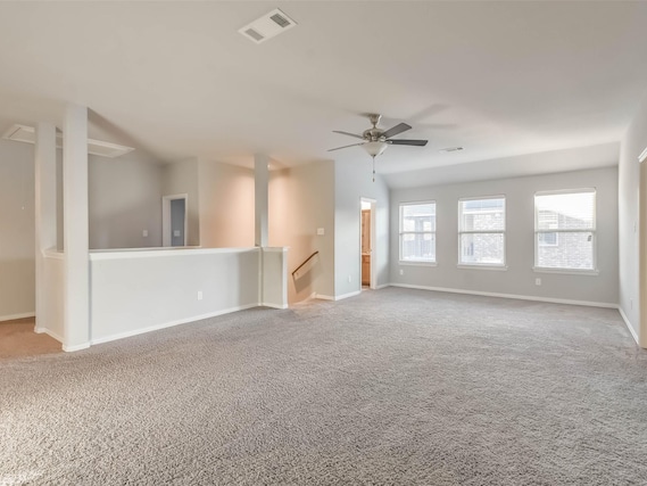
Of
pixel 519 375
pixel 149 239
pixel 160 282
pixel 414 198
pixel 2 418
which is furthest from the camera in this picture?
pixel 414 198

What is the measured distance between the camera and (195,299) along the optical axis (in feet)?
16.6

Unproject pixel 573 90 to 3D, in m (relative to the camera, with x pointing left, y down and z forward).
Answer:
(-2.45, -1.49, 3.43)

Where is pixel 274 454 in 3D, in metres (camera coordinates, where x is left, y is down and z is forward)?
(0.27, 1.18, 1.94)

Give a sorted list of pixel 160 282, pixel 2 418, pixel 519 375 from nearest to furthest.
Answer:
1. pixel 2 418
2. pixel 519 375
3. pixel 160 282

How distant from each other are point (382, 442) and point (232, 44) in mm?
2913

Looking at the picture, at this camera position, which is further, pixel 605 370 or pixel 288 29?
pixel 605 370

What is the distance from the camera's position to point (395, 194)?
8.44 metres

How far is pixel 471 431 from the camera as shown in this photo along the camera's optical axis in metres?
2.17

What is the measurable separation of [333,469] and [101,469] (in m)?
1.21

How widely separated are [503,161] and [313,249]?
3.90 m

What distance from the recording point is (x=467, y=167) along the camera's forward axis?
6864 millimetres

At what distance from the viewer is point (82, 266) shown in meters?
3.82

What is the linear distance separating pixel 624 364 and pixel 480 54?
10.3 ft

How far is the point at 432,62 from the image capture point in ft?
9.46

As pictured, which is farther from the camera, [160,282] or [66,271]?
[160,282]

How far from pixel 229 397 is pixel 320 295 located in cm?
429

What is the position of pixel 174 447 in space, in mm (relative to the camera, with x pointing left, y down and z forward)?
(858, 1179, 1999)

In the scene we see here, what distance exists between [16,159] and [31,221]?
92 cm

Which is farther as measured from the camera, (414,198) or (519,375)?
(414,198)

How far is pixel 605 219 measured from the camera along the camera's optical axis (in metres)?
5.98

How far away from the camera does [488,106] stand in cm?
386

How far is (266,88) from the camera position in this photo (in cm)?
340
